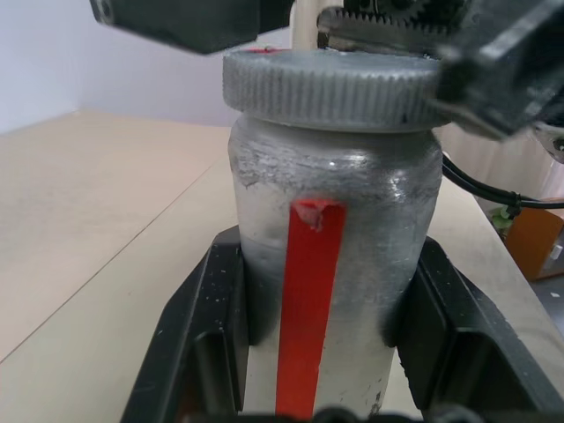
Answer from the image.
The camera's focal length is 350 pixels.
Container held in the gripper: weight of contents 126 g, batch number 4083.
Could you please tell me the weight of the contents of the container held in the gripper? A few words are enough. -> 126 g
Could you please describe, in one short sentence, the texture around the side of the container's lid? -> The side of the lid is covered in fine vertical ridges.
Find the distance between the grey ribbed lid at (326, 89) and the camera. -> 5.2 cm
How much is the distance from the grey ribbed lid at (326, 89) to the jar at (352, 230)? -> 2.3 cm
Checking: how far is the point at (343, 341) from my camera right now? -> 7.1 cm
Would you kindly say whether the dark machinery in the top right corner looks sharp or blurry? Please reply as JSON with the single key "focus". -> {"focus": "blurry"}
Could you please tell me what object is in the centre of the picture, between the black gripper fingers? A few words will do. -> A silvery-grey jar with a lid
checking depth order, the jar at (352, 230) or the point at (63, 313) nearer the camera? -> the jar at (352, 230)
